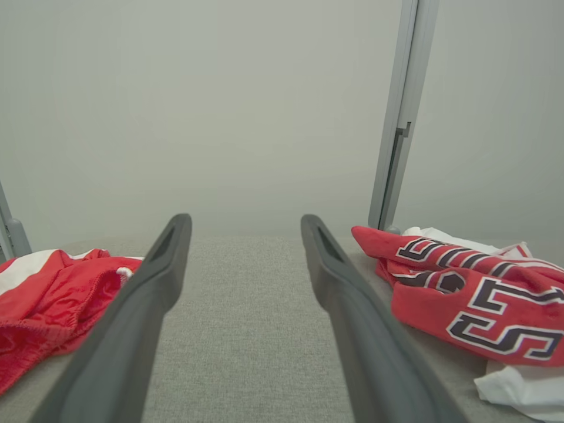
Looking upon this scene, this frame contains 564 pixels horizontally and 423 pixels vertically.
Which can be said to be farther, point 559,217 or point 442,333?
point 559,217

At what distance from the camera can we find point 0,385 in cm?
19.1

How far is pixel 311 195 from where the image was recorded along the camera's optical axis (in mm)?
720

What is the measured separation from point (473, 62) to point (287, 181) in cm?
45.9

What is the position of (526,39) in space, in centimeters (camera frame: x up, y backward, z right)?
(35.0, -59.1, 49.6)

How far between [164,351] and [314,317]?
0.463 feet

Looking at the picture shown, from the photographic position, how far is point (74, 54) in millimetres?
565

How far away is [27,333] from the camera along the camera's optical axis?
0.205m

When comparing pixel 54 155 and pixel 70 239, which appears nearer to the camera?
pixel 54 155

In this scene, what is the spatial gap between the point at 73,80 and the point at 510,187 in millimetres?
1052

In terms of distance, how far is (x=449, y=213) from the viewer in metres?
0.753

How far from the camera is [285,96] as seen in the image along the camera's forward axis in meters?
0.622

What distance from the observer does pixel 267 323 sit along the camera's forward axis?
10.97 inches

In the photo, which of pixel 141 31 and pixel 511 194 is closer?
pixel 141 31

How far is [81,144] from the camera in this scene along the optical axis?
2.115 ft

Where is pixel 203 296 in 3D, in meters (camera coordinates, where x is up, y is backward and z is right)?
(-0.093, -0.309, -0.084)

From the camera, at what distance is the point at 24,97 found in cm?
59.3

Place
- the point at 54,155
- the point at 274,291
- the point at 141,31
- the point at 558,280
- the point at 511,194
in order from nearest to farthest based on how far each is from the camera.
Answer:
the point at 558,280 → the point at 274,291 → the point at 141,31 → the point at 54,155 → the point at 511,194

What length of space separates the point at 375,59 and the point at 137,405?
2.246 feet

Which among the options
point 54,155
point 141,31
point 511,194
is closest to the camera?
point 141,31

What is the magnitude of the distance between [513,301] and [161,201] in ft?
2.271

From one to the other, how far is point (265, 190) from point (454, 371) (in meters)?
0.533

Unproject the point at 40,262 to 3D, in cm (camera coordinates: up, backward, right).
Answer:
(-6.0, -30.5, -27.9)
